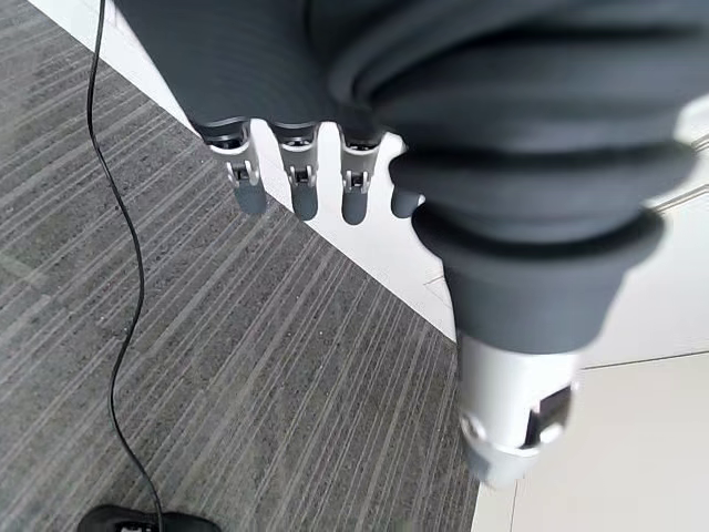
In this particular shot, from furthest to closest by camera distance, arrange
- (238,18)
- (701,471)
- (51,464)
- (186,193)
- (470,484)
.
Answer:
(470,484) > (186,193) > (701,471) > (51,464) > (238,18)

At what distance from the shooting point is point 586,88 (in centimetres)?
4.1

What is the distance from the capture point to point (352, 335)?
735mm

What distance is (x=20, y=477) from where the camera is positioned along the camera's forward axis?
0.411m

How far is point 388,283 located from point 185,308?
1.451 feet

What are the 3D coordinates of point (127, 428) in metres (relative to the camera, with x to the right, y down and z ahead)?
(-0.331, 0.202, 0.486)

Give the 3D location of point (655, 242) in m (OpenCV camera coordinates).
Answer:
(0.043, -0.006, 0.050)

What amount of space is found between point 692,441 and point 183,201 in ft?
3.105

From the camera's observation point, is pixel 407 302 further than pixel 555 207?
Yes

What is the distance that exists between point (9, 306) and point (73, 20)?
0.555 meters

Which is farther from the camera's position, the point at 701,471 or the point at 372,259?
the point at 372,259

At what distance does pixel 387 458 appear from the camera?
67.3 cm

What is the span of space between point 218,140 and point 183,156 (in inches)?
26.35

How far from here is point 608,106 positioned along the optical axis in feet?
0.136

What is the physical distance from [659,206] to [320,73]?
22.61 inches

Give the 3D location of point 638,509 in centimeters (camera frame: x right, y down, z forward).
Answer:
(43.0, 34.4, 51.7)

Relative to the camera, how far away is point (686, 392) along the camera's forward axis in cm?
56.3

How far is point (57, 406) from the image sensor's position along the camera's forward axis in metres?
0.454

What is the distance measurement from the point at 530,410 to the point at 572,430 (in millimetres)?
778

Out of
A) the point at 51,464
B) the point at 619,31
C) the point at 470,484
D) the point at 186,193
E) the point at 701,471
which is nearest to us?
the point at 619,31

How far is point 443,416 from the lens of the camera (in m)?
0.784

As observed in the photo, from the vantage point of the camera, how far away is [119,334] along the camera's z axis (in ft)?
1.701

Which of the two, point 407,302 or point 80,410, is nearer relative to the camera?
point 80,410
